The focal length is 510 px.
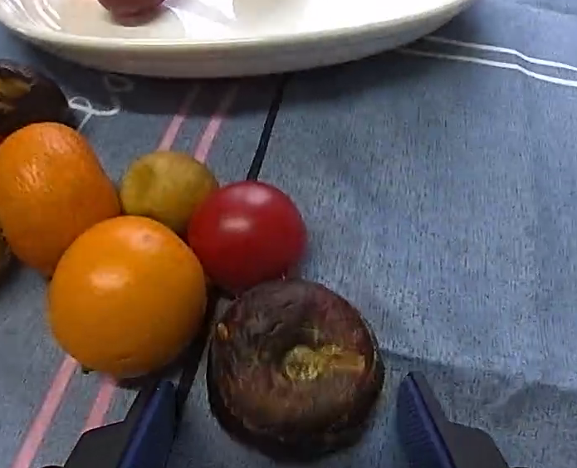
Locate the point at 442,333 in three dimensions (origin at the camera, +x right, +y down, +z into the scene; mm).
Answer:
(40, 26, 129)

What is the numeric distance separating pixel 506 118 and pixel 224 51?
10.6 cm

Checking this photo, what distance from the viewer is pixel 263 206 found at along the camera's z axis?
128mm

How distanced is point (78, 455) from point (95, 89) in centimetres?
15.5

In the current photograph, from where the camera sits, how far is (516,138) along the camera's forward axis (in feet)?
0.566

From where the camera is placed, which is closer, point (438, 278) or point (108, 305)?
point (108, 305)

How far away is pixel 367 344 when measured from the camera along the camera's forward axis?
0.113 m

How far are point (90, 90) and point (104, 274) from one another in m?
0.119

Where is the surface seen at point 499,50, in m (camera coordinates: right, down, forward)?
(0.095, -0.084, 0.208)

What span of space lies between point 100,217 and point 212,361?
0.048 metres

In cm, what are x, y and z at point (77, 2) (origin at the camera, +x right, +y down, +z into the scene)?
(-10.8, -12.0, 22.8)

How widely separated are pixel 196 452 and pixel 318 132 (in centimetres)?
11.0

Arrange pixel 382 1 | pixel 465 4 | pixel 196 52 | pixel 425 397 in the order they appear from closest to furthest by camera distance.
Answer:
pixel 425 397 < pixel 196 52 < pixel 465 4 < pixel 382 1

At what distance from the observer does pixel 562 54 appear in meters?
0.210

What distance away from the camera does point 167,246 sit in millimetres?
113

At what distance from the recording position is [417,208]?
6.06 inches

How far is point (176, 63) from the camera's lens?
6.24 inches

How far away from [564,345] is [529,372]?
0.014 m

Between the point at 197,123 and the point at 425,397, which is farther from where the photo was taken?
the point at 197,123

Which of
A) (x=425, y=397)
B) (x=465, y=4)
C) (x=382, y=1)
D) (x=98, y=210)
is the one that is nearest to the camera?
(x=425, y=397)

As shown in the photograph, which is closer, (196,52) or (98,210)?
(98,210)

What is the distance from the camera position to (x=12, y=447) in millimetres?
112

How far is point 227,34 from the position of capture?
8.07 inches
